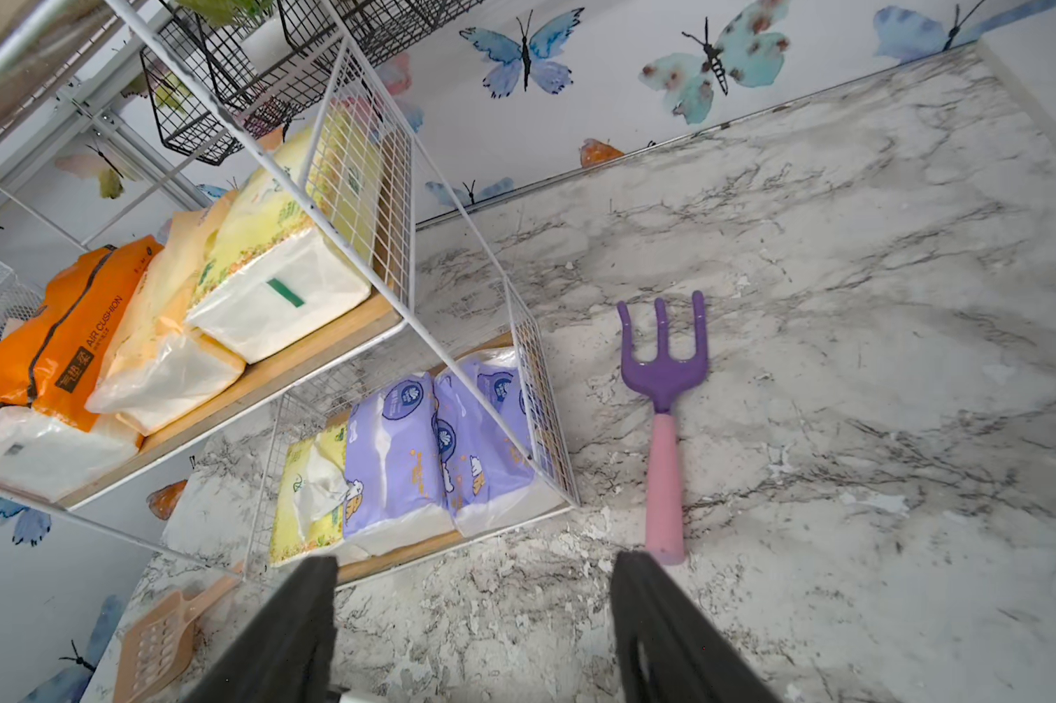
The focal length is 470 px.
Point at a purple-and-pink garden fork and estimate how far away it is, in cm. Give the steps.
Pixel: (661, 378)
Edges: (660, 297), (679, 562)
Size in pixels = √((679 - 660)² + (562 - 297)²) = 266 px
True size ≈ 21.0 cm
Depth = focal length · true size / size in pixels = 470 · 21.0 / 266 = 37.1 cm
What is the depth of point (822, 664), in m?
0.27
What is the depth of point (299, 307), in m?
0.24
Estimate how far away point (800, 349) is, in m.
0.37
